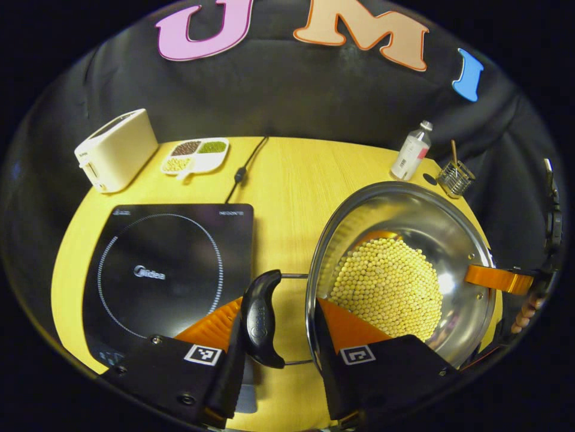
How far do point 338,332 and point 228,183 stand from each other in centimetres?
33.8

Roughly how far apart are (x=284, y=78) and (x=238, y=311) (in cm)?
49.1

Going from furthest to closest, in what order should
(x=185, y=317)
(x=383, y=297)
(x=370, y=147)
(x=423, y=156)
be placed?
(x=370, y=147)
(x=423, y=156)
(x=383, y=297)
(x=185, y=317)

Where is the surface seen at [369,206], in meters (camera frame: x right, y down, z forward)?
(0.088, -0.012, 0.191)

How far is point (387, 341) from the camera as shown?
6.5 centimetres

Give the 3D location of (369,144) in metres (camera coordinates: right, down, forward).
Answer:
(0.250, -0.248, 0.509)

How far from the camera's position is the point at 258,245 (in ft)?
0.91

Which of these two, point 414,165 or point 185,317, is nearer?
point 185,317

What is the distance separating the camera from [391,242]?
0.23 meters

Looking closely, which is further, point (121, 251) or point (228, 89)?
point (228, 89)

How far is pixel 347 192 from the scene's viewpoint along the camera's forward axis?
36.5 cm

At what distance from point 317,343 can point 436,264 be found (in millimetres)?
232

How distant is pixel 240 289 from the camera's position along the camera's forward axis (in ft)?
0.62

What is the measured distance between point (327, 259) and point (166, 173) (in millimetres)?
385

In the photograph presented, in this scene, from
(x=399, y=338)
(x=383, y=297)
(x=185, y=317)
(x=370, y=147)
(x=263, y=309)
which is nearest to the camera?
(x=399, y=338)

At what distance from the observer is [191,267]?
197 millimetres

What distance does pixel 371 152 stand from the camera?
1.585ft

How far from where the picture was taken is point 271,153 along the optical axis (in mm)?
425

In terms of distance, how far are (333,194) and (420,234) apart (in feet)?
0.61

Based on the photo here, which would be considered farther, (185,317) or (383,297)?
(383,297)

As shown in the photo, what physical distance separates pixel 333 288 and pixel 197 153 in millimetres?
420

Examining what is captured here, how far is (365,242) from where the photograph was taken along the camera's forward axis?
0.718ft

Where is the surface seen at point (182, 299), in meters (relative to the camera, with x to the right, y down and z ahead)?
(-0.116, 0.104, 0.171)
